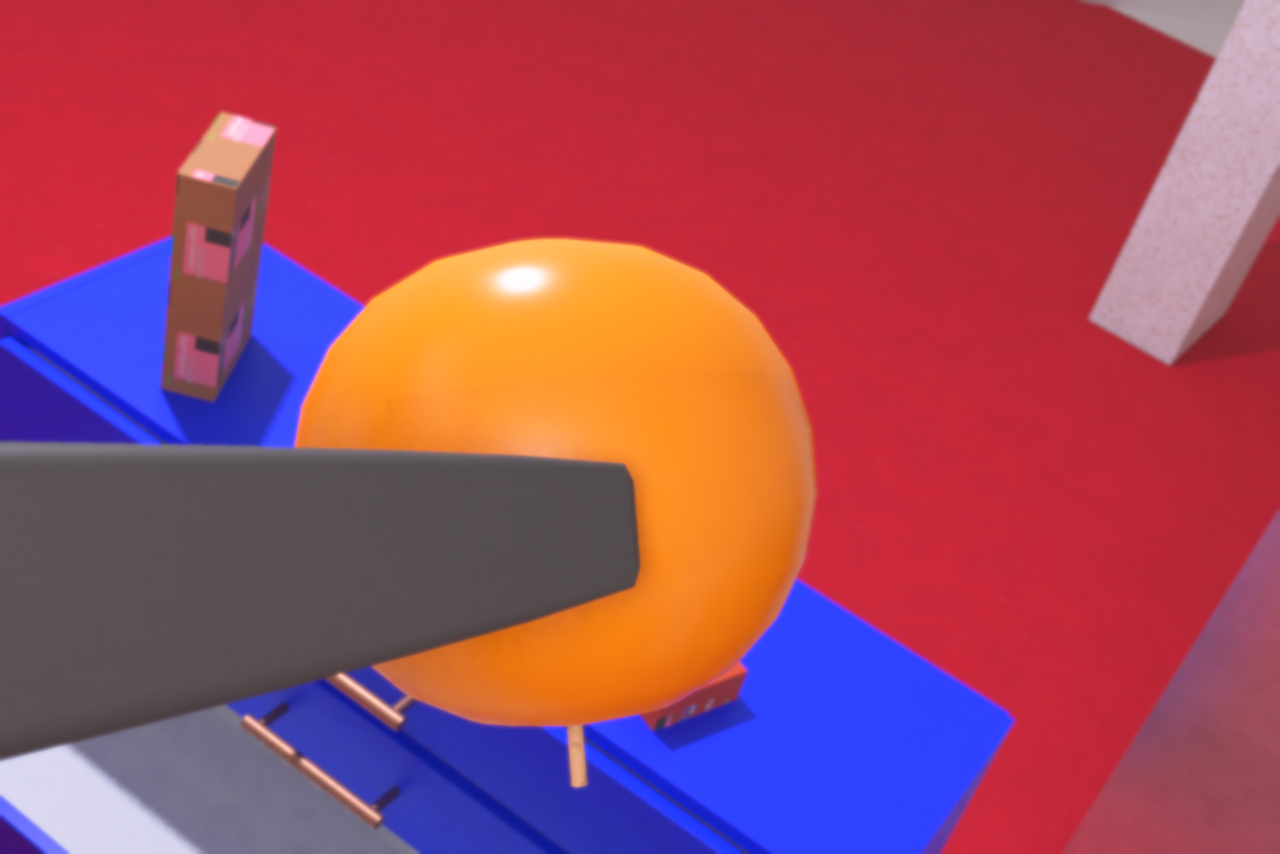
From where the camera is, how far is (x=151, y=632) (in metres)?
0.167

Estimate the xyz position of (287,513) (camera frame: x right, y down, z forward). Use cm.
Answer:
(-3.8, 0.9, 17.7)

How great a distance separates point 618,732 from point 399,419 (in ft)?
2.735

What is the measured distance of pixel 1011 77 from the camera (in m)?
3.465

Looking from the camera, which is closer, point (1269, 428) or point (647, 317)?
point (647, 317)

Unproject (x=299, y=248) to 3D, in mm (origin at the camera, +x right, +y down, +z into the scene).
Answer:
(-484, -254, 2313)

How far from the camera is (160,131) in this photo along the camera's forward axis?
2.470m

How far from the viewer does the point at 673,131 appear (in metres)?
2.883

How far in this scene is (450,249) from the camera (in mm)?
2406

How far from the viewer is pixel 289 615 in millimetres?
176

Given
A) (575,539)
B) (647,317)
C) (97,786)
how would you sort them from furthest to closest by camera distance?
(97,786) → (647,317) → (575,539)

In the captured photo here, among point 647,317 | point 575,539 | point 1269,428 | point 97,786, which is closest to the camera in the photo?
point 575,539

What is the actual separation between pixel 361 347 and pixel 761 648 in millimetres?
915

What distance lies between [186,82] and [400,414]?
254.6 centimetres

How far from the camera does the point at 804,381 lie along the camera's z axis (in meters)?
2.357

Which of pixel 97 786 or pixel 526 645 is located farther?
pixel 97 786

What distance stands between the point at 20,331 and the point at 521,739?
492mm

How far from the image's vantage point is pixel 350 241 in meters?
2.359

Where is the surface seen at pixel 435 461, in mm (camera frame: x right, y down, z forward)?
(-24, 4, 189)

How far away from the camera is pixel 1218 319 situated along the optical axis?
2.820 metres

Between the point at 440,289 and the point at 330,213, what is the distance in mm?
2238

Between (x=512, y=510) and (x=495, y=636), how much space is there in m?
0.030
